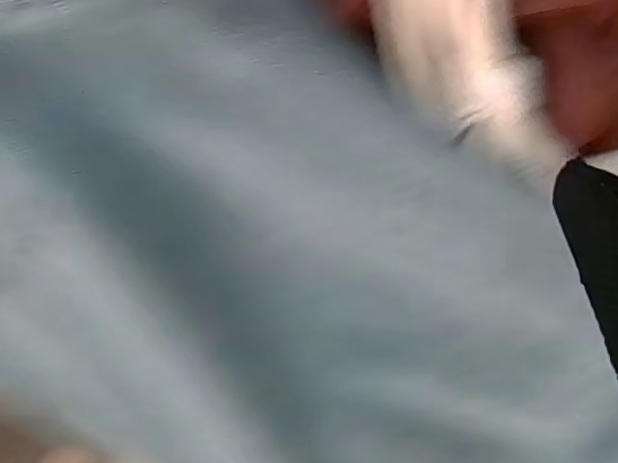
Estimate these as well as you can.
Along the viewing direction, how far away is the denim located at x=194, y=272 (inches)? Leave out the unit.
9.1
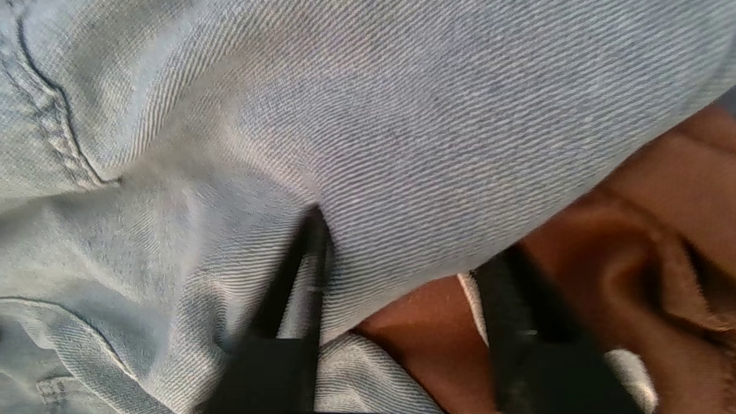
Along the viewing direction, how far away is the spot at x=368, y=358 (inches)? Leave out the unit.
4.8
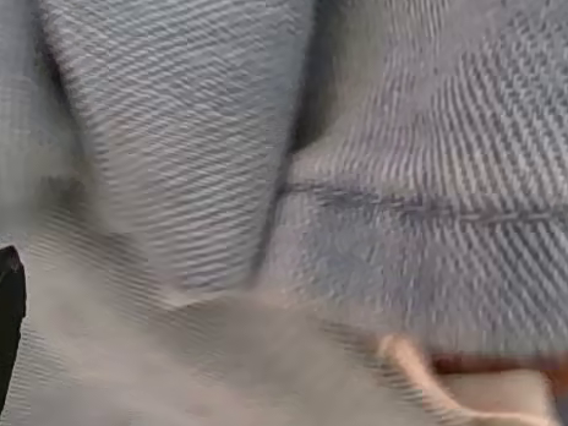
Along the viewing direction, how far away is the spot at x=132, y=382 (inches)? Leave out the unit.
6.9
